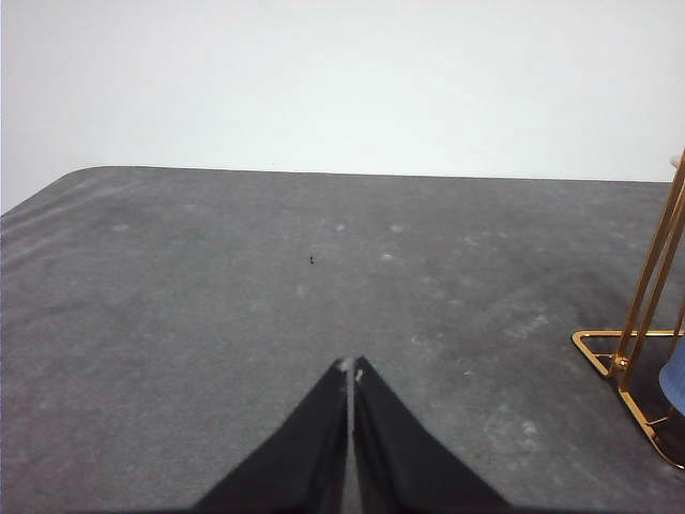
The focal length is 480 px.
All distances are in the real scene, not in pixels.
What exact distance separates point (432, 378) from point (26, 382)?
0.911 ft

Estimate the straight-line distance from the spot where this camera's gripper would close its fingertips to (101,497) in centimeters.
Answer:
21.0

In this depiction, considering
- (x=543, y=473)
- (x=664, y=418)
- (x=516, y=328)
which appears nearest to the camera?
(x=543, y=473)

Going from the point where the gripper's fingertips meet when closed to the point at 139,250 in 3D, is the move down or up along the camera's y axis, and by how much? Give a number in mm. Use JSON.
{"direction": "up", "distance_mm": 38}

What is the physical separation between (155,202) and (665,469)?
0.586 meters

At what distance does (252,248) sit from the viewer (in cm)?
52.1

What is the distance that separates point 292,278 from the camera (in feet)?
1.525

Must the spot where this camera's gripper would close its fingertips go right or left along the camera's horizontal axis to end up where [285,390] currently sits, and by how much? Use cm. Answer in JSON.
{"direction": "left", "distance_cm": 4.5}

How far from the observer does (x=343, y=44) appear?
2.182 feet

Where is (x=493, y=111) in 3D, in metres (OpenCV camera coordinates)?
(0.208, -0.212, 0.709)

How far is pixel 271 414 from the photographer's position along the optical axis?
310 mm

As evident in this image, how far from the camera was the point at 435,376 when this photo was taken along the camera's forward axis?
1.140 ft

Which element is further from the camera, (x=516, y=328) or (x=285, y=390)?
(x=516, y=328)

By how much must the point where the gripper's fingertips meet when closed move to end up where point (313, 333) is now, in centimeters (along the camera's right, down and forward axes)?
(-3.1, 3.1, 26.5)

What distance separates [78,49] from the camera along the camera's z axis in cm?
67.0

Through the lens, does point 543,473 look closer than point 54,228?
Yes

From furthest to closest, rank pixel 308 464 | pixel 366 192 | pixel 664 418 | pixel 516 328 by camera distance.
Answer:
pixel 366 192 → pixel 516 328 → pixel 664 418 → pixel 308 464

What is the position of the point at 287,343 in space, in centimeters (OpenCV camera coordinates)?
(-4.9, 6.6, 37.7)

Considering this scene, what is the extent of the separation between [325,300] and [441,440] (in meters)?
0.173

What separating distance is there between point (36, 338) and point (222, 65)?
1.489 ft

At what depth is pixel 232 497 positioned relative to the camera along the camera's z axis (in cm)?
7.0

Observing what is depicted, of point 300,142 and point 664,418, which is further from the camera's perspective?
point 300,142

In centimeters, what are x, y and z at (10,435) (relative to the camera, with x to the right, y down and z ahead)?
(-20.3, 10.6, 28.9)

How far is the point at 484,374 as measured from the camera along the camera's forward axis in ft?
1.153

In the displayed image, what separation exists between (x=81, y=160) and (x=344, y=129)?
0.401 meters

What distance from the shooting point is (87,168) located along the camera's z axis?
74.8 centimetres

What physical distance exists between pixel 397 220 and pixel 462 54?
261 mm
